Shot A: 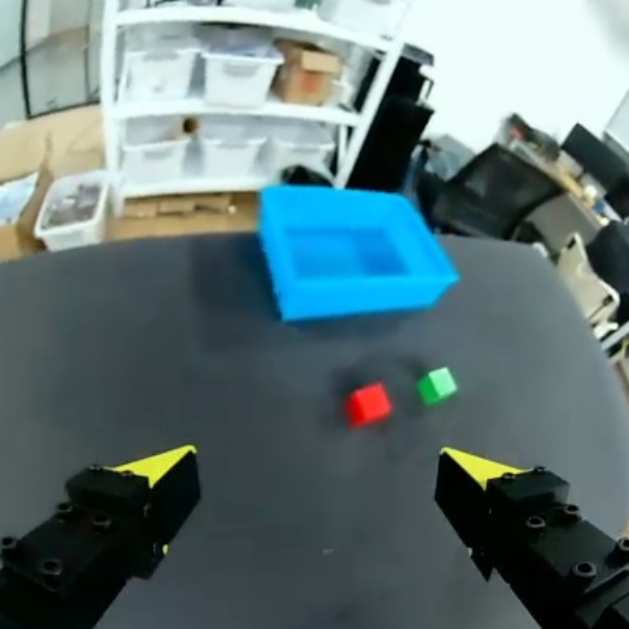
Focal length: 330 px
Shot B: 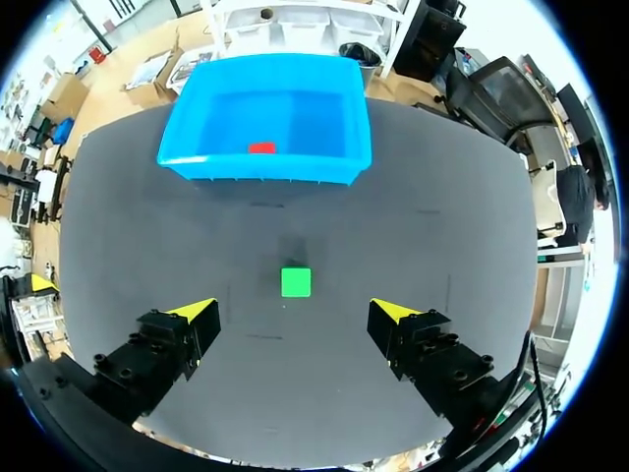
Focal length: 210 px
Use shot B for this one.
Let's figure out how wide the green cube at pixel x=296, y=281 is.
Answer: roughly 1.2 inches
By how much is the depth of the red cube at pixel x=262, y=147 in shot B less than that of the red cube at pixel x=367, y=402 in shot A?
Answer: 3.9 inches
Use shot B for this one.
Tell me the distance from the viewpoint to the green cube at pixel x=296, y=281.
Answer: roughly 8.0 inches
